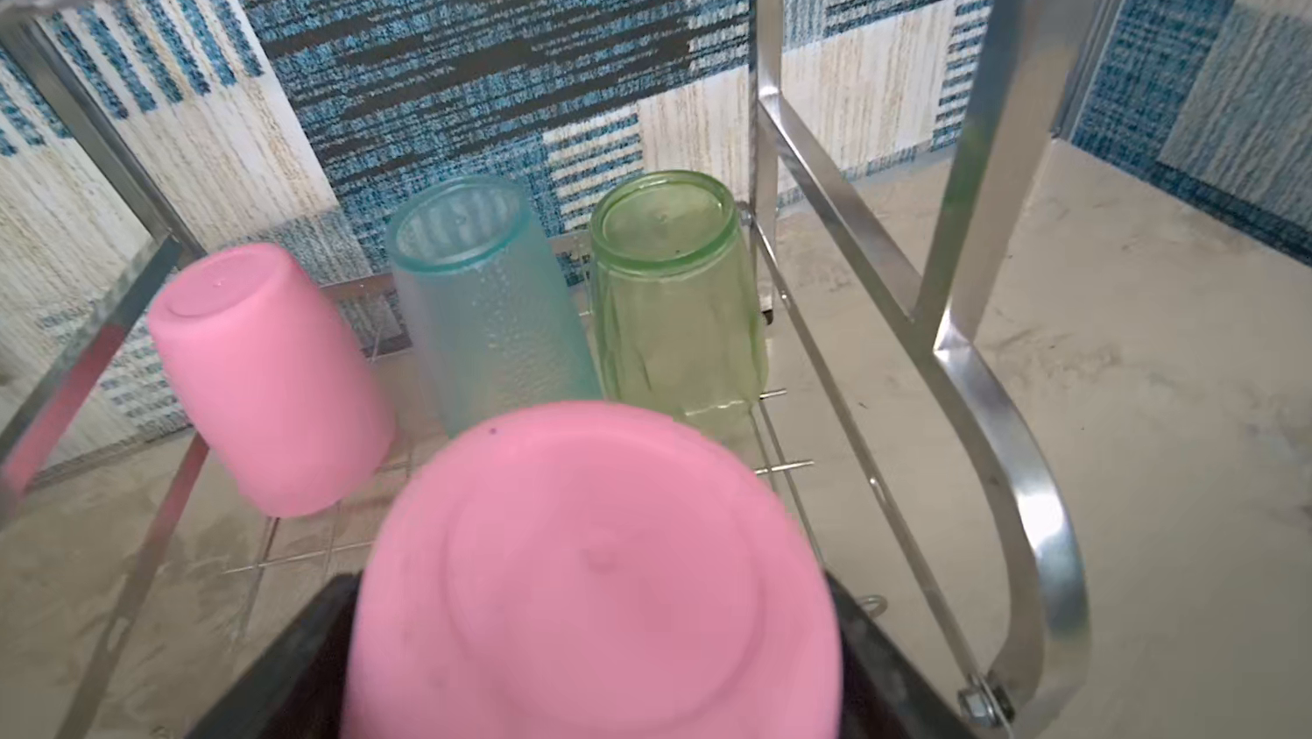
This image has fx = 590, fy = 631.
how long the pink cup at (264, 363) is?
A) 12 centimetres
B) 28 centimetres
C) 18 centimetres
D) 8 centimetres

A

